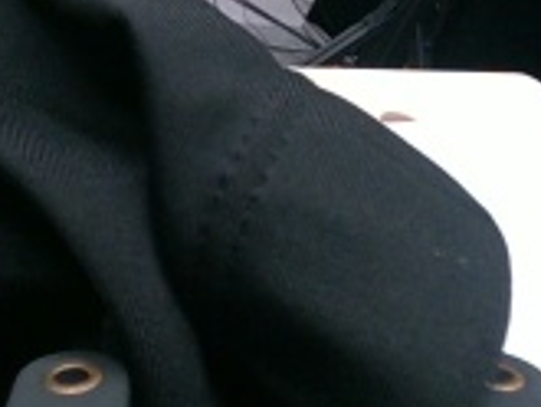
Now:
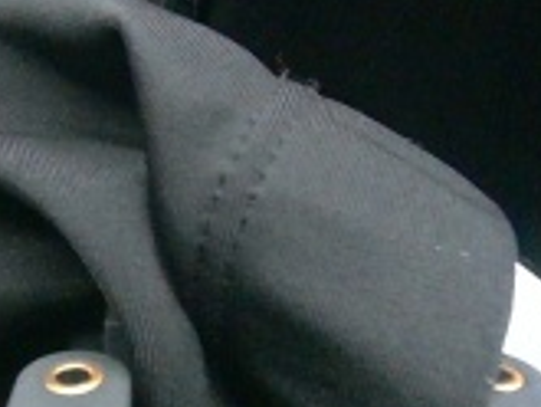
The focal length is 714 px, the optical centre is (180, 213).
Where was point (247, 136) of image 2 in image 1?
moved
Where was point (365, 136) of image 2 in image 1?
on the gripper
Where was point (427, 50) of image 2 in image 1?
out of view
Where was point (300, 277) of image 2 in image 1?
moved
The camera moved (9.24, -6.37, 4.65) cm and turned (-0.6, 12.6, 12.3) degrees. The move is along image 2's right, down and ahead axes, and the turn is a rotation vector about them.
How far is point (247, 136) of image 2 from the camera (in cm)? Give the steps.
Same point in image 1: it moved, so can't triangulate
Depth: about 7.8 cm
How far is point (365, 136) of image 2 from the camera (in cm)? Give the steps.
Same point in image 1: it moves with the camera, so can't triangulate
Depth: about 8.1 cm
